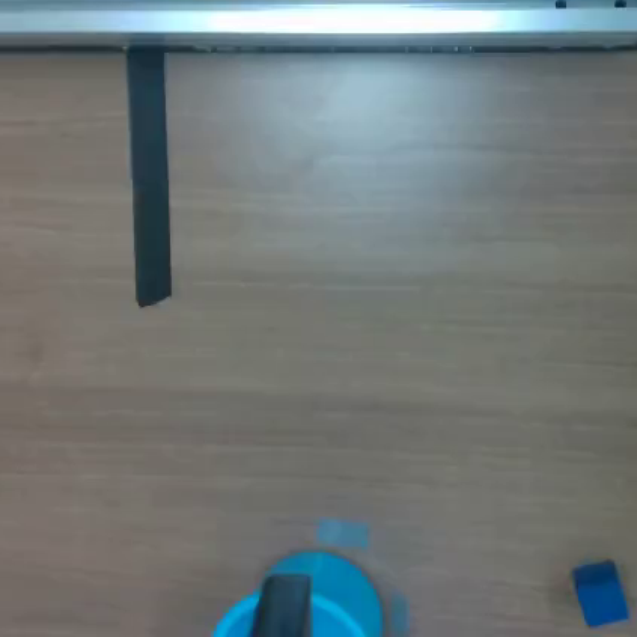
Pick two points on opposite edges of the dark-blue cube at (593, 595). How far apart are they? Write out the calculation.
Physical span ≈ 2.5 cm
Edge pixels: (578, 600), (620, 588)
Apparent span = √((620 - 578)² + (600 - 588)²) = 44 px
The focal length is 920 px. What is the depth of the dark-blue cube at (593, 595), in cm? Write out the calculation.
Distance = focal length · physical span / apparent span = 920 · 2.5 / 44 = 52.3 cm
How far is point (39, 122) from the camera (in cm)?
57.8
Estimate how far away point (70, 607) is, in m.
0.62
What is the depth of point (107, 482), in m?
0.60
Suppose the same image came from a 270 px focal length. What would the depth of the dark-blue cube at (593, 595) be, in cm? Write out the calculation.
Distance = focal length · physical span / apparent span = 270 · 2.5 / 44 = 15.3 cm
